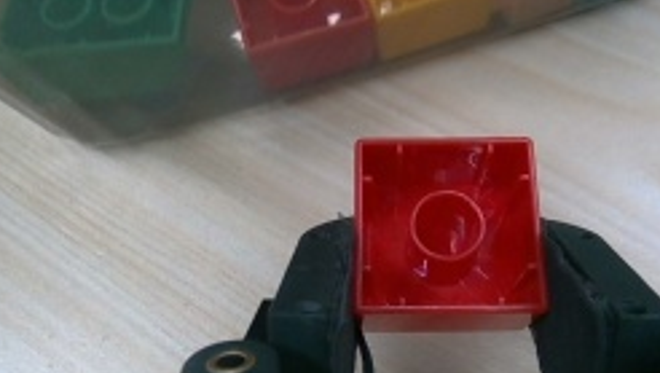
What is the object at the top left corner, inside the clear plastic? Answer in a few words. A green toy block
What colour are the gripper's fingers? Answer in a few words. Black
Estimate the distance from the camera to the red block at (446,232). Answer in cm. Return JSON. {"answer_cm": 10.1}
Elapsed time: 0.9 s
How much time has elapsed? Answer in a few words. 0.9 s
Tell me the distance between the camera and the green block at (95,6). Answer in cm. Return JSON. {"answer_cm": 12.2}
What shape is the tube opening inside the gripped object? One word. Round
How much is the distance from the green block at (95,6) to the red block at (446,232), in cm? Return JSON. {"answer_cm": 8.1}
